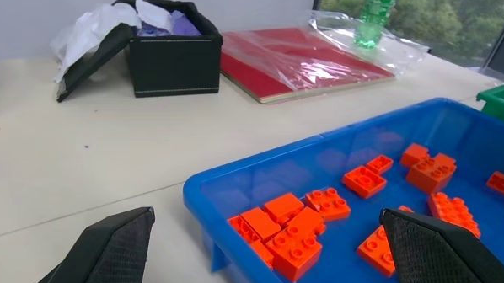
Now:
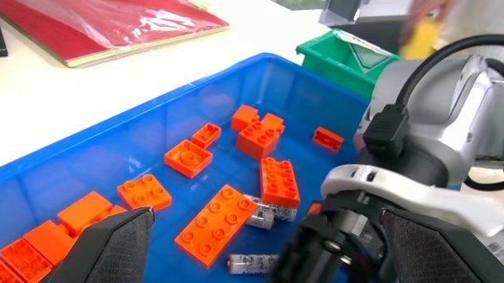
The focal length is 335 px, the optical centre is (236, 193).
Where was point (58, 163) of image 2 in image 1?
[276, 164]
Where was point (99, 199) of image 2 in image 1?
[294, 199]
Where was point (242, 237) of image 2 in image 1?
hidden
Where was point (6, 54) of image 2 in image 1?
[217, 92]
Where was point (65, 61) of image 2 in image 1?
[259, 99]
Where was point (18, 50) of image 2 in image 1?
[225, 90]
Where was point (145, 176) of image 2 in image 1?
[329, 189]
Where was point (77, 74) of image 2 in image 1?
[267, 109]
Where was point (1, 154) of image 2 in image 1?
[217, 159]
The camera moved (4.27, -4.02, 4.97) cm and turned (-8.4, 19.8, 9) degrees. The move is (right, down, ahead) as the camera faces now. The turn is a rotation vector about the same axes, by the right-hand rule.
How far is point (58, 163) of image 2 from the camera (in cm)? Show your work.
In image 1: (276, 164)
Lens distortion: small
With the camera's turn undone = (276, 164) rotated by (8.4, -19.8, -9) degrees = (149, 115)
Disparity in x = 149 − 58 = 91 px
Pixels from centre = 149 − 236 = -87 px
Depth = (focal length × move right − pixels from centre × move ahead) ÷ disparity = (335 × 4.27 − (-87) × 4.97) ÷ 91 = (1430.45 − (-432.39)) ÷ 91 = 1862.84 ÷ 91 = 20.5 cm
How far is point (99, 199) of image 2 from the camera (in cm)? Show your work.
In image 1: (294, 199)
Lens distortion: small
With the camera's turn undone = (294, 199) rotated by (8.4, -19.8, -9) degrees = (174, 149)
Disparity in x = 174 − 99 = 75 px
Pixels from centre = 174 − 236 = -62 px
Depth = (focal length × move right − pixels from centre × move ahead) ÷ disparity = (335 × 4.27 − (-62) × 4.97) ÷ 75 = (1430.45 − (-308.14)) ÷ 75 = 1738.59 ÷ 75 = 23.2 cm
